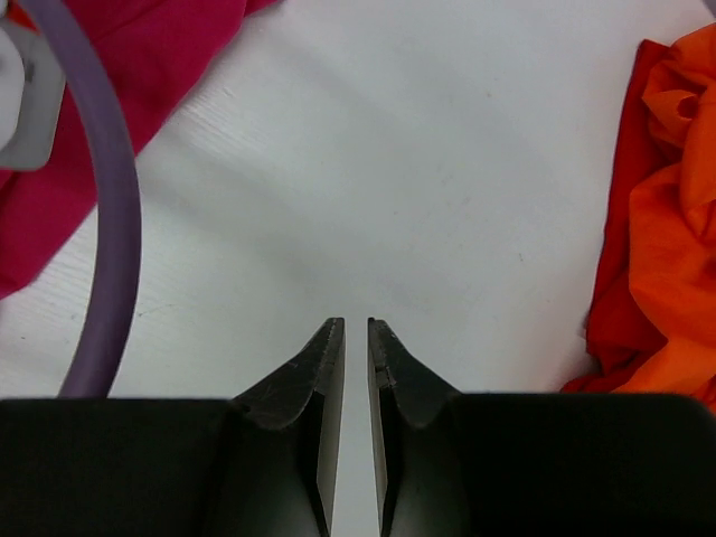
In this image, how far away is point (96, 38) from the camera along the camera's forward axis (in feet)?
0.722

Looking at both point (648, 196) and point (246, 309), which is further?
point (648, 196)

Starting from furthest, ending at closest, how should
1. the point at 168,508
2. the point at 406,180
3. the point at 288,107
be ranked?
the point at 406,180 → the point at 288,107 → the point at 168,508

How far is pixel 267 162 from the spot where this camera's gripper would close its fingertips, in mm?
154

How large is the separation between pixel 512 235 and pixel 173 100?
243 millimetres

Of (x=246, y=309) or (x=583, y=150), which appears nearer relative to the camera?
(x=246, y=309)

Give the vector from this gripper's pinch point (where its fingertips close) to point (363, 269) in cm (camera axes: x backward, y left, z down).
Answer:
(-14.9, -0.6, -1.9)

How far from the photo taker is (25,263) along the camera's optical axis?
0.239 meters

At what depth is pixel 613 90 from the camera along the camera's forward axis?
1.076 feet

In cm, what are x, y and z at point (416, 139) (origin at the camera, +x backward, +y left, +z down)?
(-29.1, -4.1, -8.4)

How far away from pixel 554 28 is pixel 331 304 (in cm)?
24.6

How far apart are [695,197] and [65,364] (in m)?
0.433

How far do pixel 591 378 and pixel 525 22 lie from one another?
0.281m

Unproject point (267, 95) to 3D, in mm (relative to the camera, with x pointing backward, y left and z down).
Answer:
(-259, 51, -101)

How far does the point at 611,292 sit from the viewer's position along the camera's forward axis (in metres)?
0.349

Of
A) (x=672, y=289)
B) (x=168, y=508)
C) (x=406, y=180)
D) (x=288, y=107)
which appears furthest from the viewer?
(x=672, y=289)

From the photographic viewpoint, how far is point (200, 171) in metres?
0.257

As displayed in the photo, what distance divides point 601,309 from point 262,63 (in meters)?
0.310

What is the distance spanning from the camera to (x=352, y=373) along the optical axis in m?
0.312

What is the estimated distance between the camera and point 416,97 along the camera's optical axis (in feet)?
0.935

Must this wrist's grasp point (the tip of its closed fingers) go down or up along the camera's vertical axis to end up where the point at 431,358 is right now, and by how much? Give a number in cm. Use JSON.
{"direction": "down", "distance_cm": 4.8}

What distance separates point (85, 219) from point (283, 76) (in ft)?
0.457

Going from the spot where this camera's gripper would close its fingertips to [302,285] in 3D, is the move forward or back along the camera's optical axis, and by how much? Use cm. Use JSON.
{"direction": "forward", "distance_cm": 13.9}

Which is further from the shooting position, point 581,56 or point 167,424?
point 581,56

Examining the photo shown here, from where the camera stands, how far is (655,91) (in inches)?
12.34

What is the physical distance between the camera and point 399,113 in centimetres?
28.4

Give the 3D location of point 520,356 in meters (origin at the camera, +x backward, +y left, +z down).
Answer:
(-0.353, -0.134, 0.072)
